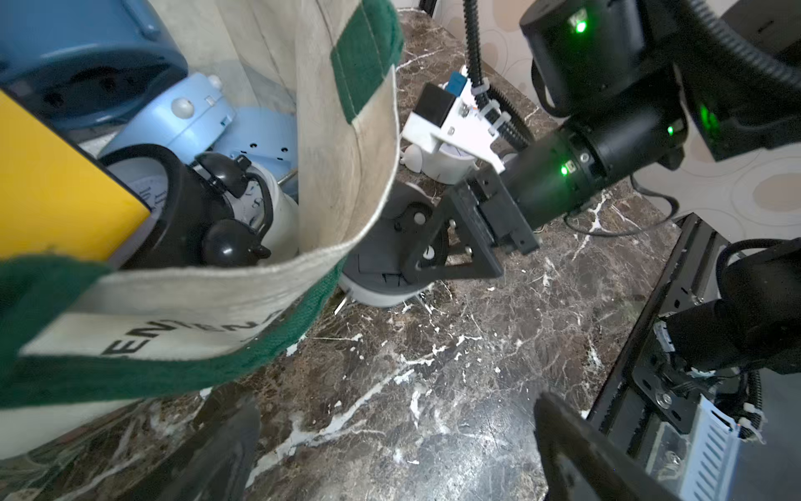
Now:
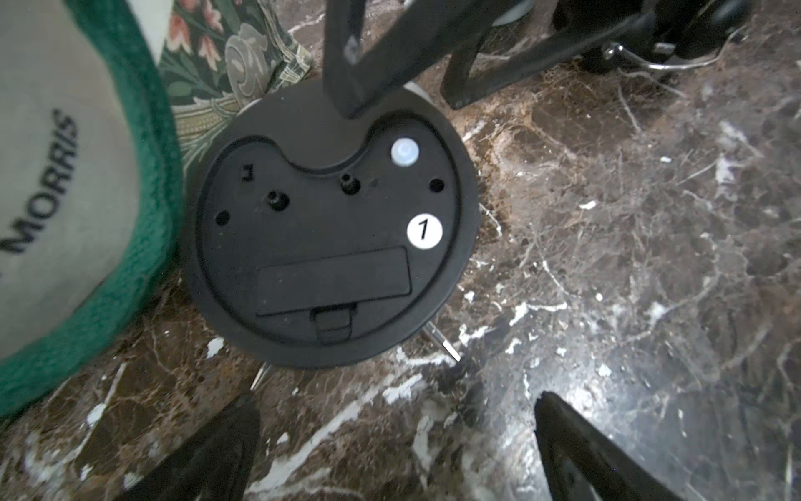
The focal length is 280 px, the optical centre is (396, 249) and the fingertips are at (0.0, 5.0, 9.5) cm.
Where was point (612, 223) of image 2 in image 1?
[501, 299]
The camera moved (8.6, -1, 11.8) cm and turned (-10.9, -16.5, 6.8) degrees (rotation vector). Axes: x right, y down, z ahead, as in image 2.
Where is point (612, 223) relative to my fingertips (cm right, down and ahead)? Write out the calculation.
Match in image 1: (501, 299)
Lens distortion: small
With the camera's turn undone = (501, 299) rotated by (10.9, 16.5, -6.8) degrees = (608, 229)
Disparity in y = 229 - 223 = 6 px, too small to triangulate
Estimated depth: about 15.5 cm
Right of the camera = (x - centre x) * depth / focal length = (612 - 396) * 15.5 / 280 = 12.0 cm
Down from the camera = (y - centre y) * depth / focal length = (223 - 249) * 15.5 / 280 = -1.4 cm
Offset = (right, down, depth) - fingertips = (12.0, -1.4, 15.5) - (0.0, 5.0, 9.5) = (12.0, -6.4, 6.0) cm
If I closed now, would that point be between the fingertips? no
